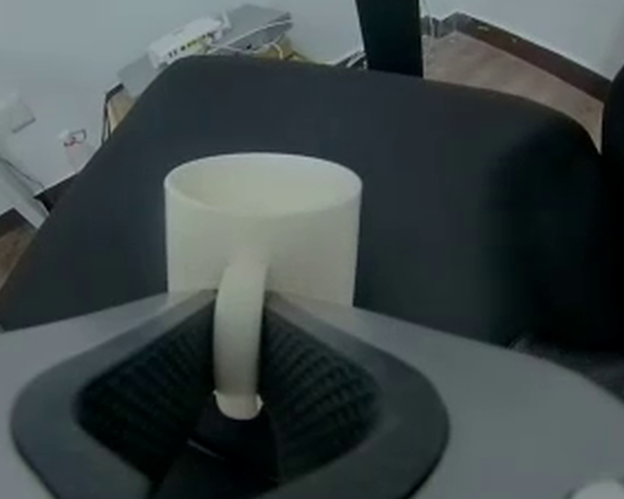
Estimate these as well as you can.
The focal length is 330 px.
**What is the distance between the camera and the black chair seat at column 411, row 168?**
22.2 centimetres

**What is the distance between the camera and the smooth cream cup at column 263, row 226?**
10.8 centimetres

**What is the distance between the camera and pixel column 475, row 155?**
22.4 centimetres

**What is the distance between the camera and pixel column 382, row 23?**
23.6 centimetres

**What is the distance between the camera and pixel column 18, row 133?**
66.6 centimetres

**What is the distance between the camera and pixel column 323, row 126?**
23.6 centimetres

